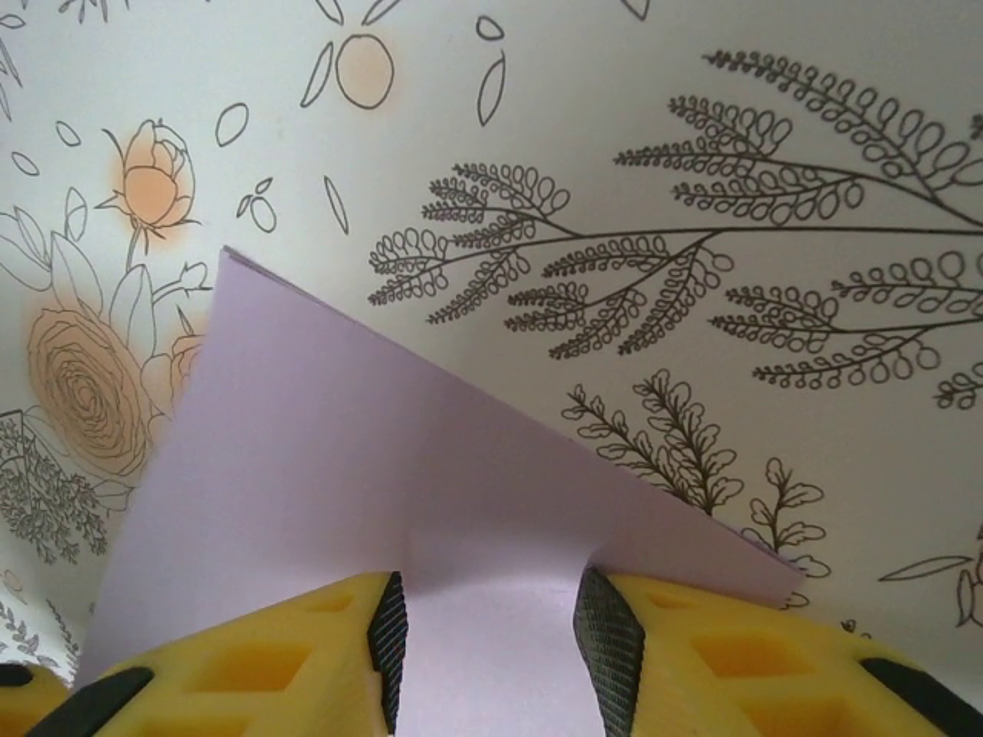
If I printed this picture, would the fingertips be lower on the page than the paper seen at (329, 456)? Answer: Yes.
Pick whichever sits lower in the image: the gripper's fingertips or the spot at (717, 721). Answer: In the image, the spot at (717, 721) appears lower than the gripper's fingertips.
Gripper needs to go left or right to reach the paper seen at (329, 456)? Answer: Left, I think.
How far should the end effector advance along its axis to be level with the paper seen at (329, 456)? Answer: The paper seen at (329, 456) is 19 mm ahead.
